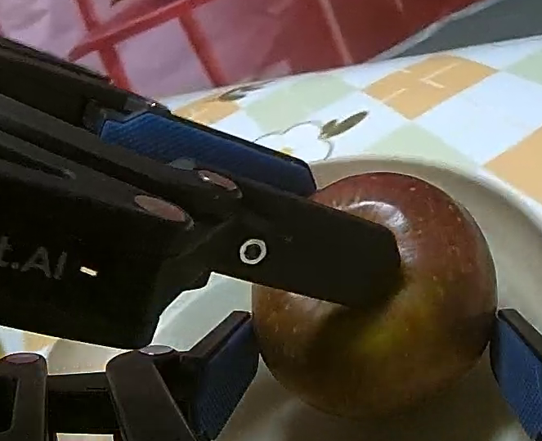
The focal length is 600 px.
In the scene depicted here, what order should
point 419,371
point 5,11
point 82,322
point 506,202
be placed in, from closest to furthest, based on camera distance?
point 82,322
point 419,371
point 506,202
point 5,11

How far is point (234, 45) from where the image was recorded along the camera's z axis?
0.901 meters

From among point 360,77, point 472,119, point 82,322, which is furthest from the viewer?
point 360,77

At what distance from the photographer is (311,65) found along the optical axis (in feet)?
3.125

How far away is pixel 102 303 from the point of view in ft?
0.299

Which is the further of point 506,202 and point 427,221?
point 506,202

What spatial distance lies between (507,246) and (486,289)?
60 millimetres

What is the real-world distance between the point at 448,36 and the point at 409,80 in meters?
0.745

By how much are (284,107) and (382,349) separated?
254 mm

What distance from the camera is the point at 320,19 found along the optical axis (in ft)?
3.007

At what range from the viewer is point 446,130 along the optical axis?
0.889ft

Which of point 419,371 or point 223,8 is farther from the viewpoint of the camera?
point 223,8

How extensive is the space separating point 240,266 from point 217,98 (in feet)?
1.035

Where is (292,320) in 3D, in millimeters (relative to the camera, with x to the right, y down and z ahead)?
(4, 21, 128)

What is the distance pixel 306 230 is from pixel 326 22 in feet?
2.862

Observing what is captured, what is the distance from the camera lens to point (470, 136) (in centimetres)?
26.1

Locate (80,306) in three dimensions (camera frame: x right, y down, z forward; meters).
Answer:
(-0.029, 0.013, 0.090)

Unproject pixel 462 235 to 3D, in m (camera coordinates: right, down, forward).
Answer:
(0.041, 0.003, 0.127)

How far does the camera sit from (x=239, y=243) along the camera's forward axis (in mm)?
111

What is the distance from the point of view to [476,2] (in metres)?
0.968

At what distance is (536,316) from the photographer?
0.525 ft

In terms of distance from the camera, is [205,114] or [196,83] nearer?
[205,114]

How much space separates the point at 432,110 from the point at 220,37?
65.8 centimetres
